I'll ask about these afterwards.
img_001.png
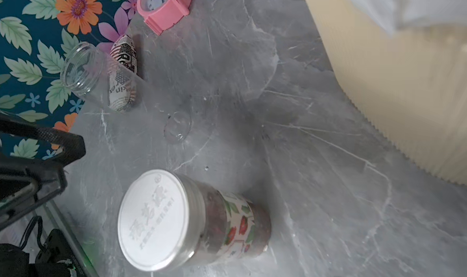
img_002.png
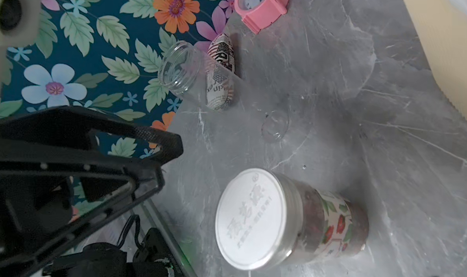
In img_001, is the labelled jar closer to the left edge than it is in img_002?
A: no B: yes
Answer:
B
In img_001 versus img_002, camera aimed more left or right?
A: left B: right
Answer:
B
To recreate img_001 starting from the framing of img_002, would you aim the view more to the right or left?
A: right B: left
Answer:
A
